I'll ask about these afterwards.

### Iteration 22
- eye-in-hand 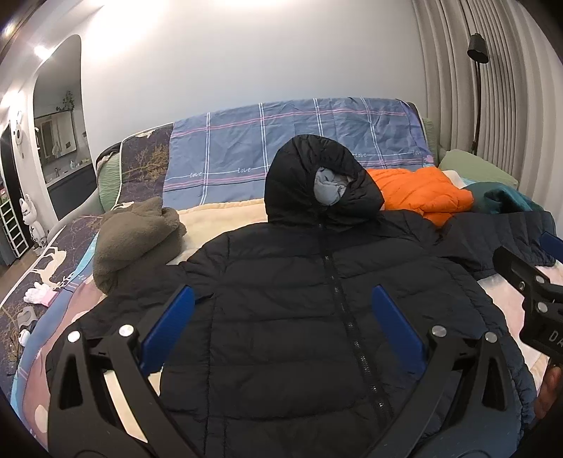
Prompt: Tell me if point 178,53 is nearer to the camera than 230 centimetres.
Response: Yes

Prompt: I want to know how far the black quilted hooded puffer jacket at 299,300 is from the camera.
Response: Roughly 29.1 centimetres from the viewpoint.


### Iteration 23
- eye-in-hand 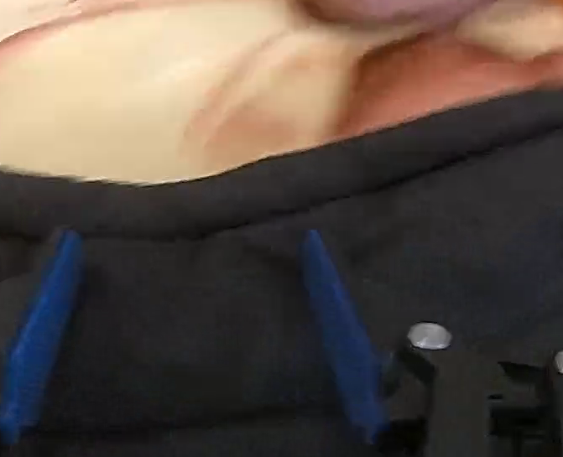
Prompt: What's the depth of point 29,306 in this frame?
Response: Roughly 9.1 centimetres from the viewpoint.

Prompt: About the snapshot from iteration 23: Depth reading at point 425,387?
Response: It's roughly 8.2 centimetres from the lens.

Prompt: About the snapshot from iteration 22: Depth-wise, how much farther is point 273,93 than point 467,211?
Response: Point 273,93 sits 75.6 centimetres further back.


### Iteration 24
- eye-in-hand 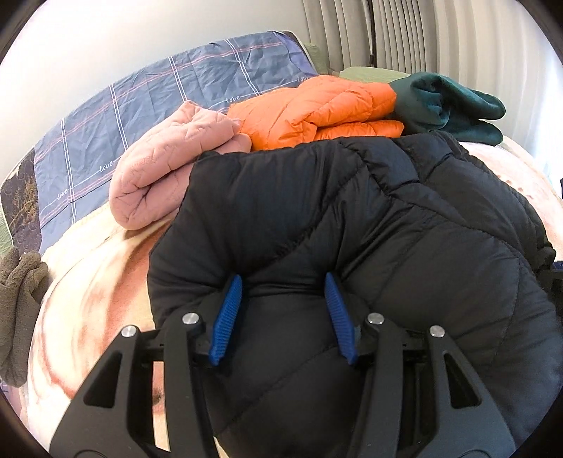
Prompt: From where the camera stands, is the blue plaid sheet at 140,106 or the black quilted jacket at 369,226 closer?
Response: That's the black quilted jacket.

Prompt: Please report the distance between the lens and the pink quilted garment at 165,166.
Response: 23.4 centimetres from the camera.

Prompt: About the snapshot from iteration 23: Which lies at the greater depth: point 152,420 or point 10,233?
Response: Looks like point 10,233.


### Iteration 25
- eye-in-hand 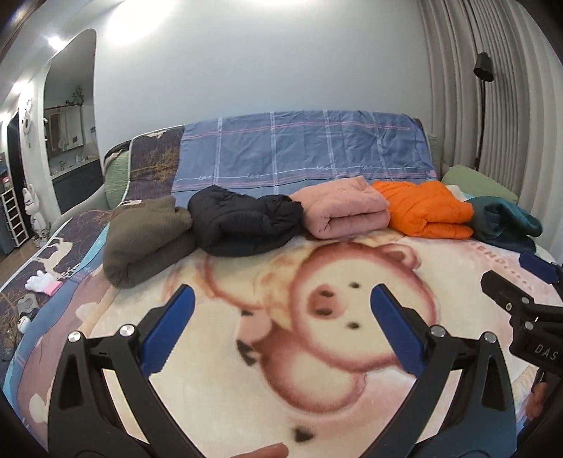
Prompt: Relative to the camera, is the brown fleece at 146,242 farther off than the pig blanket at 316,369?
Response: Yes

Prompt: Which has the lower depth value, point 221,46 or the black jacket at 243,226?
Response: Looks like the black jacket at 243,226.

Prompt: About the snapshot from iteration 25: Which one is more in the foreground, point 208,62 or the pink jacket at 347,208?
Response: That's the pink jacket at 347,208.

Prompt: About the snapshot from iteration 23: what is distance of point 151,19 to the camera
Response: The camera is 29.1 centimetres from point 151,19.

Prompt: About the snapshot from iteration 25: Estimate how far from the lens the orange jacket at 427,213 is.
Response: I'd say 42.0 centimetres.

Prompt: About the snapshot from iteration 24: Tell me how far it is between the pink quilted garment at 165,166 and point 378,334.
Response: About 26.9 centimetres, straight-line.

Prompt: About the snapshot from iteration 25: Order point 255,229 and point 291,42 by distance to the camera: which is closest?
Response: Pretty sure it's point 255,229.

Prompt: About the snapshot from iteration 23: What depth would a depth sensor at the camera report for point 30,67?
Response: About 25.1 centimetres.

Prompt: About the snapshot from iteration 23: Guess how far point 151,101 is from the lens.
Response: I'd estimate 24.1 centimetres.

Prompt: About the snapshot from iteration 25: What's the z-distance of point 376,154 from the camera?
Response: Its depth is about 109.2 centimetres.

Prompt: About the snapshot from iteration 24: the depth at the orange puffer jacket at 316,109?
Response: Maybe 24.4 centimetres.

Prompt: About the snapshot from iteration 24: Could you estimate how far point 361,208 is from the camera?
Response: Around 11.5 centimetres.

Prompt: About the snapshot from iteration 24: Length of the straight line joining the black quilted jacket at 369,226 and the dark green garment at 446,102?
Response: I get 34.5 centimetres.

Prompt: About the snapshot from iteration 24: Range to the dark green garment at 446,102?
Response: I'd say 24.9 centimetres.

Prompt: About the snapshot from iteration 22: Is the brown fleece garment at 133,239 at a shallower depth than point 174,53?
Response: Yes

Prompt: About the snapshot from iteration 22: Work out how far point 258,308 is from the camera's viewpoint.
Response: Estimated at 27.8 centimetres.

